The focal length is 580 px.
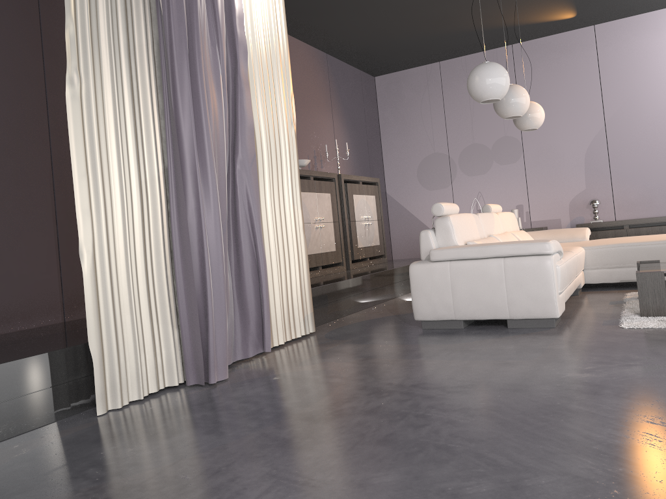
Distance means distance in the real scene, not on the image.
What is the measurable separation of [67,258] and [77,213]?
1393 millimetres

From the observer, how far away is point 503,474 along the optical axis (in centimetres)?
154

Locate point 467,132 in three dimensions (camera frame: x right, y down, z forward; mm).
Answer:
(1853, -1218, 7947)

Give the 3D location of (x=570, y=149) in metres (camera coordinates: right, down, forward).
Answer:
(3.02, -0.92, 7.33)

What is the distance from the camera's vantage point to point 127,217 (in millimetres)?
2694

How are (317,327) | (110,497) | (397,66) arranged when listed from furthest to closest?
1. (397,66)
2. (317,327)
3. (110,497)

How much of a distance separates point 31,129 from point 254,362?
6.61ft

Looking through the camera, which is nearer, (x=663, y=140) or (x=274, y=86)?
(x=274, y=86)

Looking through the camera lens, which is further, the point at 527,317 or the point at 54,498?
the point at 527,317

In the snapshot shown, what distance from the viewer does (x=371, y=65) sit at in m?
7.96

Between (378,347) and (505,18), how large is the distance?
15.7 ft

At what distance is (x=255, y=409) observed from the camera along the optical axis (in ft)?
7.75

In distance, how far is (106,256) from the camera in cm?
258

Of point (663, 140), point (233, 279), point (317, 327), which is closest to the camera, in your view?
point (233, 279)

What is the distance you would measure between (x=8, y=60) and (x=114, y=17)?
3.89 ft

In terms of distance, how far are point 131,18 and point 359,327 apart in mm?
2533

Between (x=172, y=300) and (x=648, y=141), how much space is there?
6242 millimetres

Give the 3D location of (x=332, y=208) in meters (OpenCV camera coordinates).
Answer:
(0.00, -0.13, 6.14)

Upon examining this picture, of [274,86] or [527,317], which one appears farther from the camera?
[274,86]

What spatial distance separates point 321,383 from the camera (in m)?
2.70

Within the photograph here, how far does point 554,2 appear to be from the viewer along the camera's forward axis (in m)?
6.27

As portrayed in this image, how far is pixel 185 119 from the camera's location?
2.94 metres

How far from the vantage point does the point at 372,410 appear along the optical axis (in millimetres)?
2196
